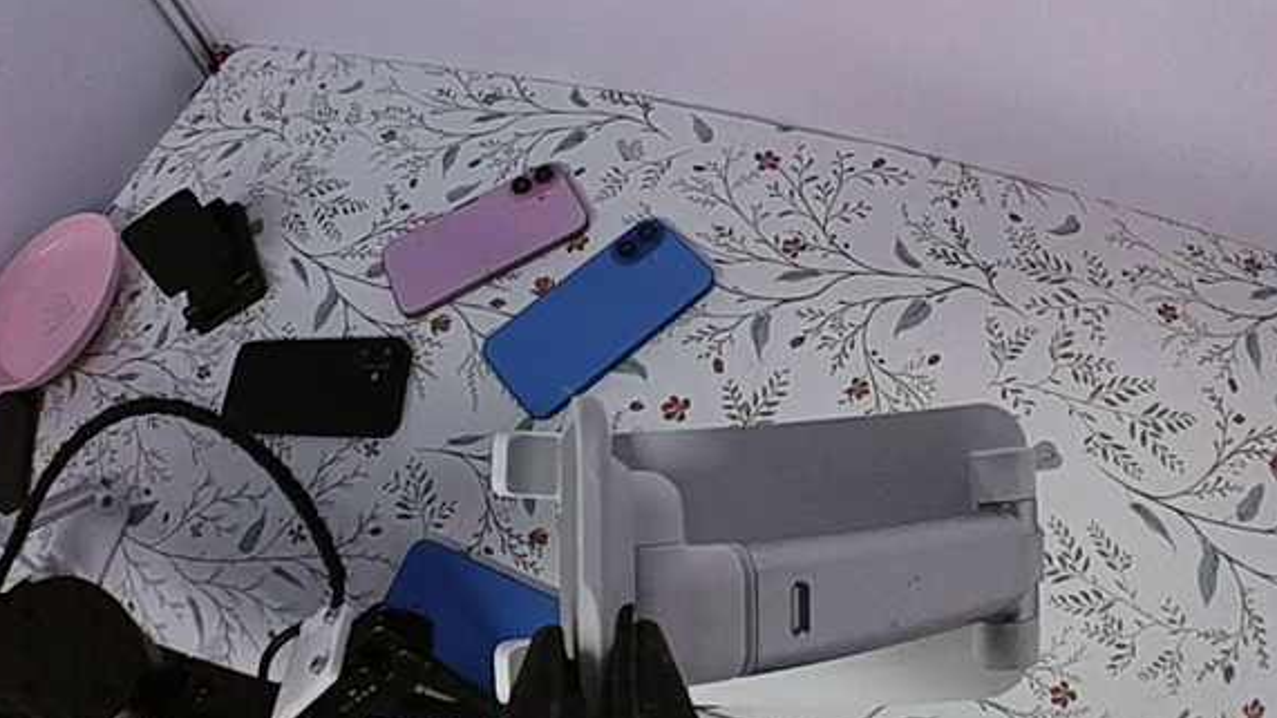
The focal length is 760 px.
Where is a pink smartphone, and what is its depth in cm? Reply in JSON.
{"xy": [486, 238], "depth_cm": 53.3}
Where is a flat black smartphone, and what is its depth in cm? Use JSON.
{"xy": [318, 383], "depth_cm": 49.7}
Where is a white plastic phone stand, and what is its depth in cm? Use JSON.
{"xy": [835, 560], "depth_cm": 11.7}
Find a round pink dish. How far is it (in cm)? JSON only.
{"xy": [45, 300], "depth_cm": 61.1}
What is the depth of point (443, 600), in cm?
39.8
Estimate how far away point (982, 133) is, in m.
0.463
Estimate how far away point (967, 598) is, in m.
0.131
